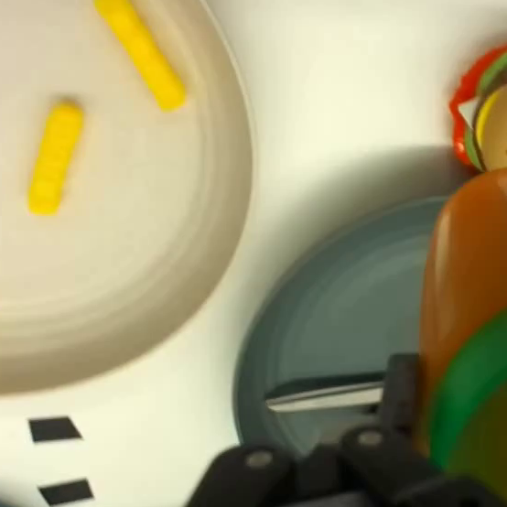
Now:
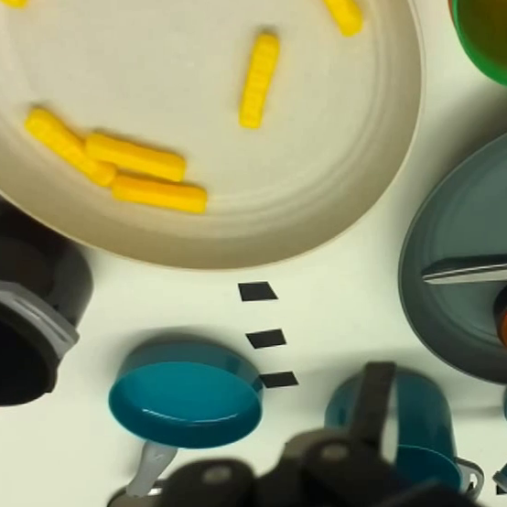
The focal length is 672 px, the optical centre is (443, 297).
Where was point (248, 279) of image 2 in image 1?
[41, 412]
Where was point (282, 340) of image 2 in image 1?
[88, 494]
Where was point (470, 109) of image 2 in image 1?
[315, 205]
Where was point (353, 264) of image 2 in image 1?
[178, 389]
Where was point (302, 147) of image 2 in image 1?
[113, 244]
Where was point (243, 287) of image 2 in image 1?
[35, 424]
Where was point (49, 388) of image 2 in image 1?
out of view
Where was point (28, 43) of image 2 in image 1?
out of view
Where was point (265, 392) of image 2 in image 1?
out of view
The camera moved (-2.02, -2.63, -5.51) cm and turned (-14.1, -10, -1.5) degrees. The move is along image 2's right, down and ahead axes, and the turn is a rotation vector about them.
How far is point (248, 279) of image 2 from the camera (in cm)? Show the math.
In image 1: (41, 412)
Lens distortion: small
Corrected for the turn = (41, 412) rotated by (14.1, 10, 1.5) degrees = (189, 234)
Shift in x = 189 − 248 = -59 px
Pixels from centre = 189 − 443 = -254 px
Depth = (focal length × move right − pixels from centre × move ahead) / shift = (672 × (-2.02) − (-254) × (-5.51)) / (-59) = (-1357.44 − 1399.54) / (-59) = -2756.98 / (-59) = 46.7 cm
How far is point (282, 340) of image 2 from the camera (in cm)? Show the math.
In image 1: (88, 494)
Lens distortion: small
Corrected for the turn = (88, 494) rotated by (14.1, 10, 1.5) degrees = (234, 309)
Shift in x = 234 − 282 = -48 px
Pixels from centre = 234 − 443 = -209 px
Depth = (focal length × move right − pixels from centre × move ahead) / shift = (672 × (-2.02) − (-209) × (-5.51)) / (-48) = (-1357.44 − 1151.59) / (-48) = -2509.03 / (-48) = 52.3 cm
